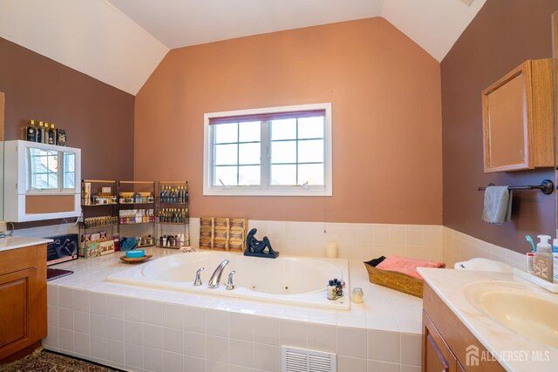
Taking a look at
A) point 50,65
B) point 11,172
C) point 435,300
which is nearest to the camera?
point 435,300

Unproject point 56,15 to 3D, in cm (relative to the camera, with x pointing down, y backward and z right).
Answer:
(-145, -199, -189)

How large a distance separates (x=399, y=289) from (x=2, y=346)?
104 inches

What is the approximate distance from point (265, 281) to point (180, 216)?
1.26 m

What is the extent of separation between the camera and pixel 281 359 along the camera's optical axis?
1281mm

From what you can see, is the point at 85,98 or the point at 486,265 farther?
the point at 85,98

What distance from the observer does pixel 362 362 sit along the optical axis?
1198 mm

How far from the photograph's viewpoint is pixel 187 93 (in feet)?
9.33

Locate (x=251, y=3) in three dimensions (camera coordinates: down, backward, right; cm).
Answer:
(-172, -221, -26)

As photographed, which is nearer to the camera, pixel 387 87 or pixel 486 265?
pixel 486 265

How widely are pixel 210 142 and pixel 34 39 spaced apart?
66.2 inches

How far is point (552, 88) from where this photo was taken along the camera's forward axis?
38.5 inches

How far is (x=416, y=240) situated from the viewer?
223 cm

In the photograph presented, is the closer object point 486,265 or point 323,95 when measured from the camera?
point 486,265

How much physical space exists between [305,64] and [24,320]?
3.13 m

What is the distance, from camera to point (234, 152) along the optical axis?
2.79 metres

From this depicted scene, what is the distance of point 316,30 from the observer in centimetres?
245

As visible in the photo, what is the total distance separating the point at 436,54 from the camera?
84.7 inches

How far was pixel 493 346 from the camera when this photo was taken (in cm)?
57

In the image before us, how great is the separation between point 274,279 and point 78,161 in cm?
220

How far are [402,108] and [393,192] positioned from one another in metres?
0.82

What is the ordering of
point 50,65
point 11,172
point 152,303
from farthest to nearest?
point 50,65 > point 11,172 > point 152,303

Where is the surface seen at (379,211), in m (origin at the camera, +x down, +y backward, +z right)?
(0.25, -2.32, 1.00)
